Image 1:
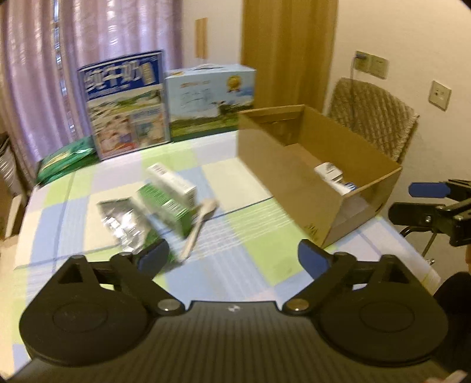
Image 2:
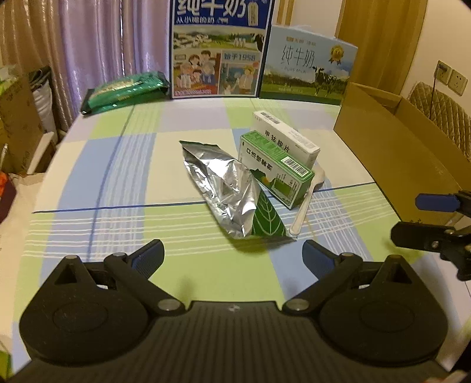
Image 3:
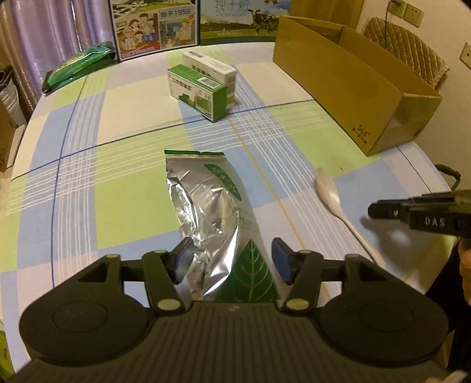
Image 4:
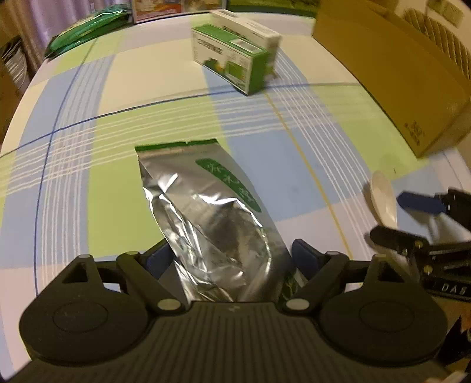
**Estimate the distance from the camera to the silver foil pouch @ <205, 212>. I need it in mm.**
126 mm.

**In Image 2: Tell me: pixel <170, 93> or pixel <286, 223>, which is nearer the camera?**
The nearer one is pixel <286, 223>.

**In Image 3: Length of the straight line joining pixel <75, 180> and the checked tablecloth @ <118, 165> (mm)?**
approx 70 mm

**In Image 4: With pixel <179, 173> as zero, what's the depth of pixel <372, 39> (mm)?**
91 mm behind.

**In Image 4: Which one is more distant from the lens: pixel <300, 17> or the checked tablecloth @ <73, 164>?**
I'd go with pixel <300, 17>.

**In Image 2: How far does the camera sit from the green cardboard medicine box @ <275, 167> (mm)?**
Its depth is about 285 mm.

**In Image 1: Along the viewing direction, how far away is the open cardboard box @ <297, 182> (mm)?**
The depth is 368 mm.

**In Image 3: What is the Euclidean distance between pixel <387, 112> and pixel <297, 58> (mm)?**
Looks like 233 mm.

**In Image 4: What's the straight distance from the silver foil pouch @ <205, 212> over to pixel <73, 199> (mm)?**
I'd say 148 mm.

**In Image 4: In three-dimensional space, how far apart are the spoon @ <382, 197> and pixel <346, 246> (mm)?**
Roughly 69 mm in a straight line.

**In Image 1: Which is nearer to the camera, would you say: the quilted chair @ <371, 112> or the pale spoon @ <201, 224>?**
Going with the pale spoon.

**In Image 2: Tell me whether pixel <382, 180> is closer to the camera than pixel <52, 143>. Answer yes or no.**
Yes

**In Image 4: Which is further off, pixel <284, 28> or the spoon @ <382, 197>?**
pixel <284, 28>

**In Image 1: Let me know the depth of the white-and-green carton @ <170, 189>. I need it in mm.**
About 380 mm from the camera.

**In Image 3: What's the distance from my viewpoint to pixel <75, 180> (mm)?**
About 253 mm.

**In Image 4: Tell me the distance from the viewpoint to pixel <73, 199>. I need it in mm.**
Depth: 172 mm.

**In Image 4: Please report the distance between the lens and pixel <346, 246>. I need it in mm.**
It's roughly 170 mm from the lens.

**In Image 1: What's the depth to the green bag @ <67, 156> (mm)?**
480 mm.

